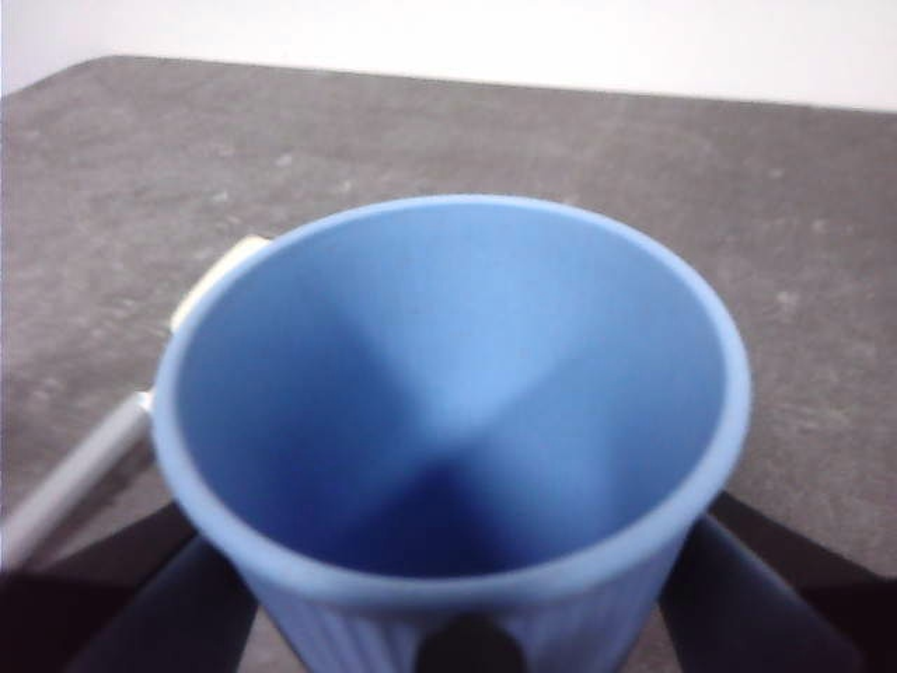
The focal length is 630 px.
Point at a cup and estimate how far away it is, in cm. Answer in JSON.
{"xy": [449, 408], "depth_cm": 14.0}
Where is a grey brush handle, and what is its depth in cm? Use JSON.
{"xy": [72, 484], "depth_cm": 29.5}
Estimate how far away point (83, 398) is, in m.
0.36
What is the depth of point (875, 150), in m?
0.49
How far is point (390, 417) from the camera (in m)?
0.14
